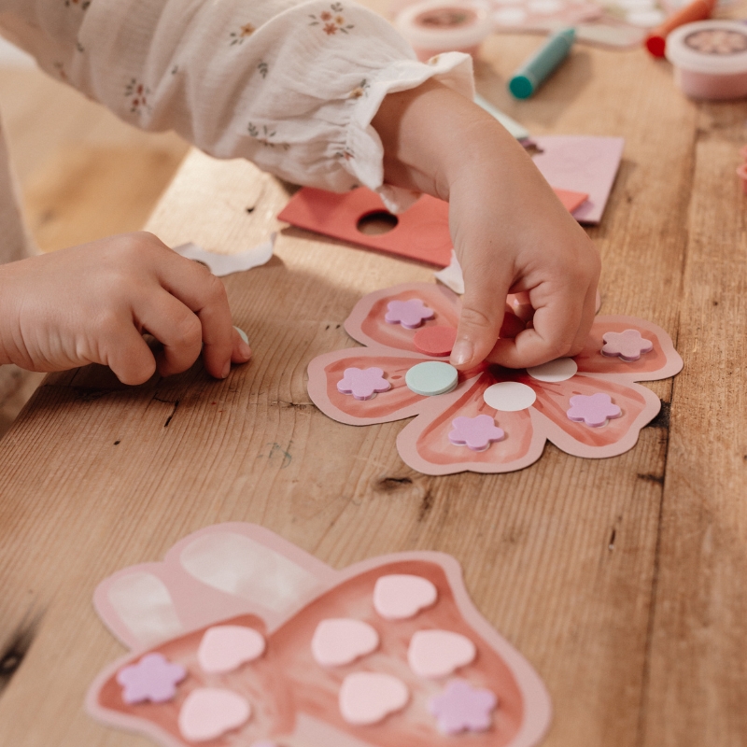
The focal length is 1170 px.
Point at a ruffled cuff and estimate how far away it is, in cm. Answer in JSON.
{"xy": [372, 103], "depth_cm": 50.1}
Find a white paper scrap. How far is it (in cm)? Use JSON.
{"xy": [229, 260], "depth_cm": 53.4}
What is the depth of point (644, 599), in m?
0.385
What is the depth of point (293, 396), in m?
0.460
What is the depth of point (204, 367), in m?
0.480
